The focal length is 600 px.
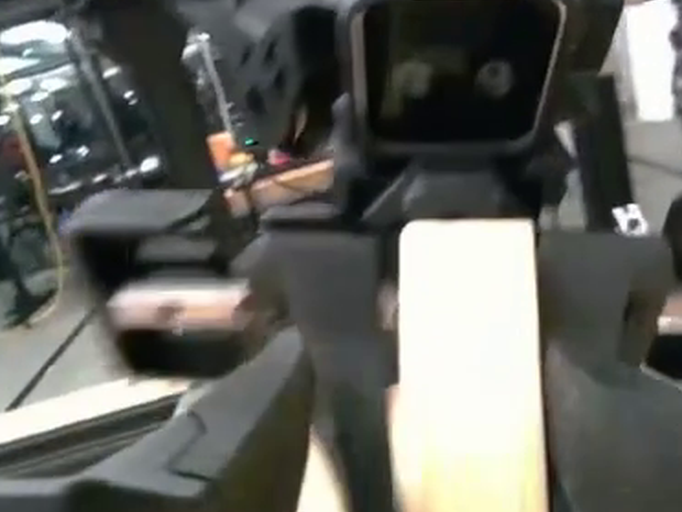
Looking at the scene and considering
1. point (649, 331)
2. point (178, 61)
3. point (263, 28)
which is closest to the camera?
point (649, 331)

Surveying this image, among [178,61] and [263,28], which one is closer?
[263,28]

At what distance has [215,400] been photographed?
0.257ft

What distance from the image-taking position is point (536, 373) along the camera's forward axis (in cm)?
9.8

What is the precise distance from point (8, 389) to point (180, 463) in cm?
357.6

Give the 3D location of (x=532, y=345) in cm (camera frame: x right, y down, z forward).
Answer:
(3.3, 1.5, 9.9)

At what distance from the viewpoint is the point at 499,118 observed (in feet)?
0.49

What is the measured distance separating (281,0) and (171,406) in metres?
0.45

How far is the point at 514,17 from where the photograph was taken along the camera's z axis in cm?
13.1

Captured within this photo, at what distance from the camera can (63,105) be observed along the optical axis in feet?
13.52

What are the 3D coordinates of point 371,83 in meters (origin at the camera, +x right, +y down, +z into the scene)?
(0.007, -0.042, 0.144)

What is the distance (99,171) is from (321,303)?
4.46 metres

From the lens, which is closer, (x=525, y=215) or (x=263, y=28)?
(x=525, y=215)

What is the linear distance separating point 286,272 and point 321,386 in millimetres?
31

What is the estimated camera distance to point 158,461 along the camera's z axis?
0.205ft

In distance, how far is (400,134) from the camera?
15.4 centimetres

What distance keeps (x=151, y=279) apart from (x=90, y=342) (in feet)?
11.86

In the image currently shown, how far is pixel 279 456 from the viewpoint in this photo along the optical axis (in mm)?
80

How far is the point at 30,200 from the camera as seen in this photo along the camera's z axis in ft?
13.62

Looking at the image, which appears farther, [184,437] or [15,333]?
[15,333]

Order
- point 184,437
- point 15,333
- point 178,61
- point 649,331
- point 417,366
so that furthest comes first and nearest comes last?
point 15,333 → point 178,61 → point 649,331 → point 417,366 → point 184,437

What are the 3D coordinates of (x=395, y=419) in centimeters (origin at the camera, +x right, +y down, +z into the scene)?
(1.0, 2.9, 10.4)

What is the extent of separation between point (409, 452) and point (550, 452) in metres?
0.02
